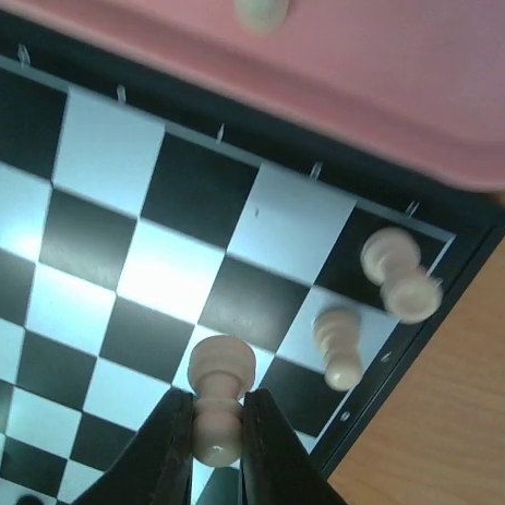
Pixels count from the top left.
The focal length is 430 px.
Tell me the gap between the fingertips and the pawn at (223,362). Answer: 1.3 cm
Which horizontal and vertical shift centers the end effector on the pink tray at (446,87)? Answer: 6.8 cm right, 6.4 cm up
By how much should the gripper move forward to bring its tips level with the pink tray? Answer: 6.8 cm
